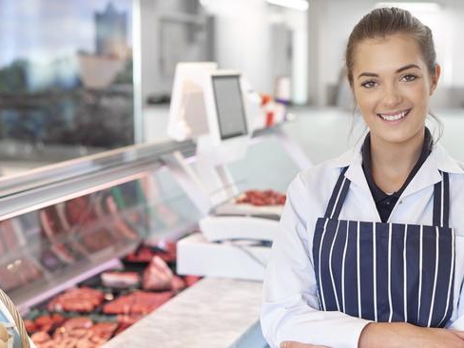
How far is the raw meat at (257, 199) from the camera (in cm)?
337.7
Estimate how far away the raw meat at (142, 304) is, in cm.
288.1
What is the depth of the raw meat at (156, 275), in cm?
307.4
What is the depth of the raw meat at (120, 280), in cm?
309.1
